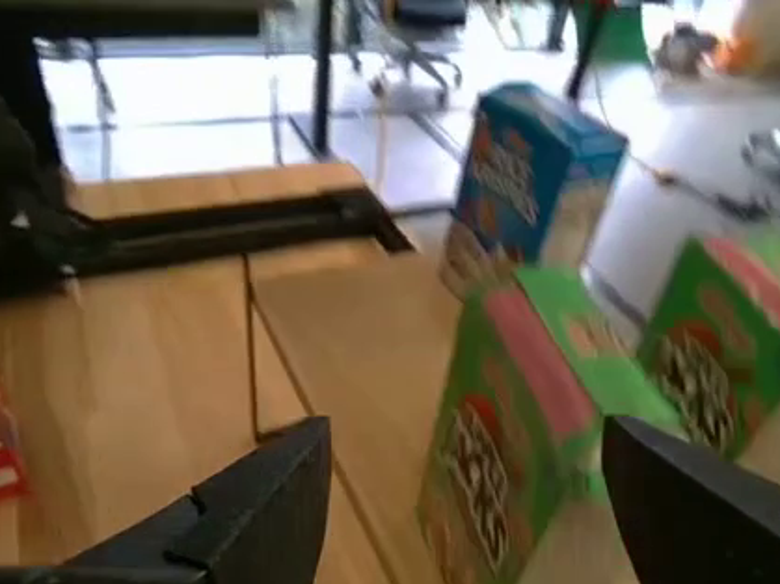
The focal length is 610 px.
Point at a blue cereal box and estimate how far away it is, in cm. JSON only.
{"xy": [544, 151], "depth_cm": 29.1}
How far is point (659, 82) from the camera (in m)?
4.368
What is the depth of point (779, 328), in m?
0.193
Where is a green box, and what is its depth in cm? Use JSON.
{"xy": [771, 352], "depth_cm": 19.5}
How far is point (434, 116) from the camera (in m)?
3.279
